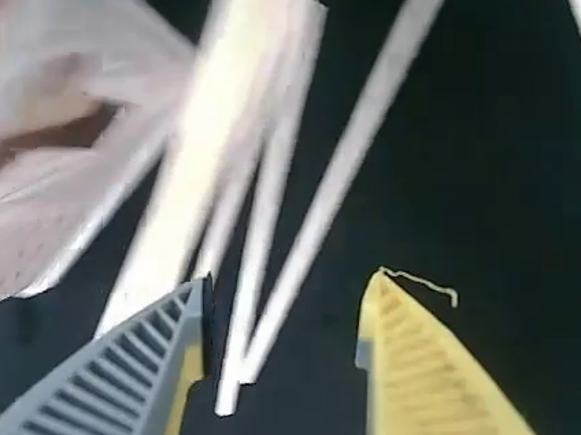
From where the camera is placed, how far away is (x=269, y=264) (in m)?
0.29

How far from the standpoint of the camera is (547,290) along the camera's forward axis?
274 mm

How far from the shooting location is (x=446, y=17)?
10.61 inches

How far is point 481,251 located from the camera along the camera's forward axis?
27.5cm

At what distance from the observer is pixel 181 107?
0.28m

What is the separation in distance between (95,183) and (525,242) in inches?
7.27

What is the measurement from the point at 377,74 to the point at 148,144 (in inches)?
4.25

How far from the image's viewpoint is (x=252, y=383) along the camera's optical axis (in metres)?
0.29

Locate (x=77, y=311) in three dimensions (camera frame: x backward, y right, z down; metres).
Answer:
(-0.297, -0.103, 0.046)

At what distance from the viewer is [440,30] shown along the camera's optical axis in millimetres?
270

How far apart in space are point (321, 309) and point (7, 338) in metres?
0.16

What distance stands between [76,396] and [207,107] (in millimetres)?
204

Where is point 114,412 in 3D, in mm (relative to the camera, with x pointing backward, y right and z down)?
(-91, -26, 29)

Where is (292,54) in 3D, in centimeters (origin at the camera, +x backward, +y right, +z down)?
(-27.7, 0.1, -7.3)

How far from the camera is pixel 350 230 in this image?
0.921 feet

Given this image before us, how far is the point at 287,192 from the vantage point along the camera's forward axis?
0.928 feet

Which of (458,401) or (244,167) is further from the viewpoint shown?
(244,167)

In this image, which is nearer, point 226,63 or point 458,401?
point 458,401

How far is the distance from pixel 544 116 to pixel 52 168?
199mm

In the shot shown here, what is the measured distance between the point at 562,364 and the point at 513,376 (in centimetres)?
2.0
